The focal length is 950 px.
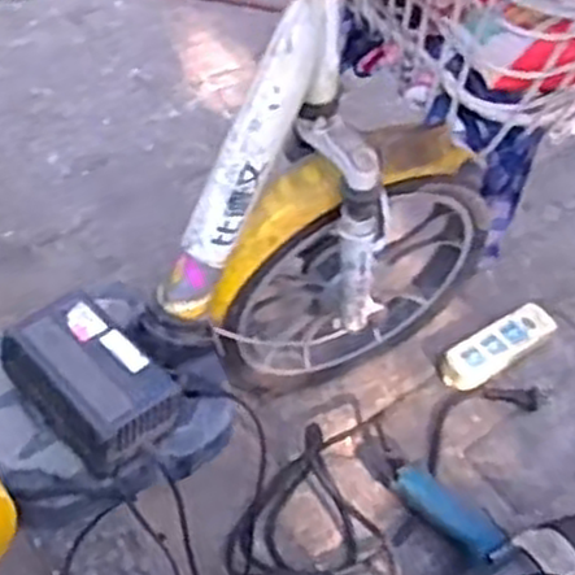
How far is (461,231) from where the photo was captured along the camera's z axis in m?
1.21

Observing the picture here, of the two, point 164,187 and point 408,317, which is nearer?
point 408,317

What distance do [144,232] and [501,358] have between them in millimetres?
560

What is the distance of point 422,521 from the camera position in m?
1.23

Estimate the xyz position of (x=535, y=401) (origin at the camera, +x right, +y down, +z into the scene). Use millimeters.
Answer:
(339, 154, 1376)

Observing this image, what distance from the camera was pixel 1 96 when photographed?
1.67m

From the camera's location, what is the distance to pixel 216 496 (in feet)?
3.90

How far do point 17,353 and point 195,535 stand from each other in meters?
0.41

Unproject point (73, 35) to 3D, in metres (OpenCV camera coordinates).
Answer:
(-0.419, -0.493, 1.793)

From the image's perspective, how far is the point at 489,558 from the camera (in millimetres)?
1160

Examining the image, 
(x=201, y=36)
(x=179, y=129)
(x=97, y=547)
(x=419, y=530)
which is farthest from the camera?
(x=201, y=36)

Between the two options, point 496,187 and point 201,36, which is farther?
point 201,36

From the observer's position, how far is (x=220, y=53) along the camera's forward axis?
1836 millimetres

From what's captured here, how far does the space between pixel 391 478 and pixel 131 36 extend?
40.54 inches

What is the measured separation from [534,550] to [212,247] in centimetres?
54.8

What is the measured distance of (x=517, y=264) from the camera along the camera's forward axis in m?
1.51

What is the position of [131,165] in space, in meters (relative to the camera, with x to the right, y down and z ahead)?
(-0.263, -0.206, 1.578)

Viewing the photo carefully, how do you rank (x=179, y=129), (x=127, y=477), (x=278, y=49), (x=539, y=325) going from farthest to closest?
1. (x=179, y=129)
2. (x=539, y=325)
3. (x=127, y=477)
4. (x=278, y=49)

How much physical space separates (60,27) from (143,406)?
3.952 ft

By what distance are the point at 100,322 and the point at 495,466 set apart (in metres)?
0.65

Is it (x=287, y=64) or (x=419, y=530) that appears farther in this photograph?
(x=419, y=530)

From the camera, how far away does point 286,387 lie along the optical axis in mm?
1277

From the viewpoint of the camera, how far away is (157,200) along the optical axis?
4.995 feet
